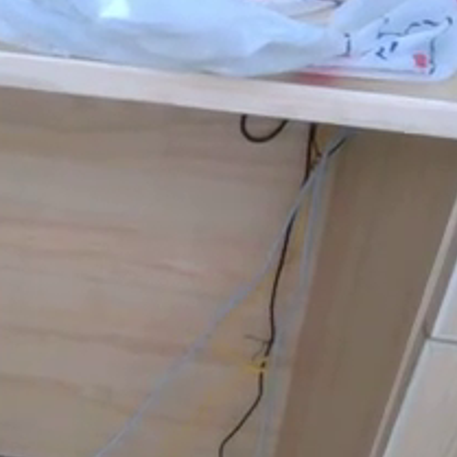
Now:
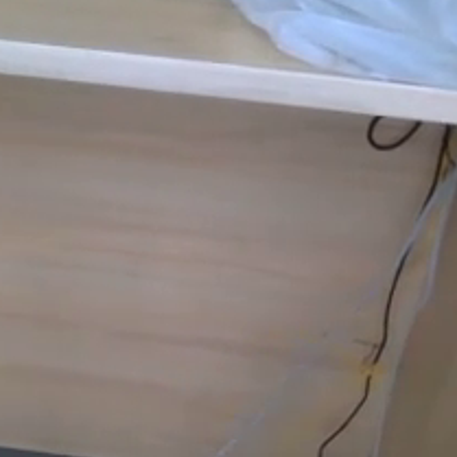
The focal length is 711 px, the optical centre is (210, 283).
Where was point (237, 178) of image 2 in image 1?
[113, 171]
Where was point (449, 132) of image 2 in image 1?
[311, 124]
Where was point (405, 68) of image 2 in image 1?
[79, 44]
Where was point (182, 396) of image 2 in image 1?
[82, 393]
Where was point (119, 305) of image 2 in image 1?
[9, 299]
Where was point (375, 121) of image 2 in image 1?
[243, 113]
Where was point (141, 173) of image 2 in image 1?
[17, 166]
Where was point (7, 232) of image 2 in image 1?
out of view
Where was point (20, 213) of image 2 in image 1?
out of view
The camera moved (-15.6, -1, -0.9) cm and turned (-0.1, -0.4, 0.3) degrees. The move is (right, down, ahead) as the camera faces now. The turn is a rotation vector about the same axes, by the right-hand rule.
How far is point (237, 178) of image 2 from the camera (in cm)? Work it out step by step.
In image 1: (113, 171)
Lens distortion: small
Without the rotation = (113, 171) rotated by (0.1, 0.4, -0.3) degrees = (117, 170)
Parallax in x = 117 − 237 = -120 px
Pixels from centre = 117 − 210 = -93 px
Depth = (focal length × move right − pixels from centre × move ahead) / parallax = (711 × (-15.6) − (-93) × (-0.9)) / (-120) = (-11091.6 − 83.7) / (-120) = -11175.3 / (-120) = 93.1 cm
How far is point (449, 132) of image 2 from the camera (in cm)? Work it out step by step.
In image 1: (311, 124)
Lens distortion: small
Without the rotation = (311, 124) rotated by (0.1, 0.4, -0.3) degrees = (315, 122)
Parallax in x = 315 − 449 = -134 px
Pixels from centre = 315 − 210 = 105 px
Depth = (focal length × move right − pixels from centre × move ahead) / parallax = (711 × (-15.6) − 105 × (-0.9)) / (-134) = (-11091.6 − (-94.5)) / (-134) = -10997.1 / (-134) = 82.1 cm
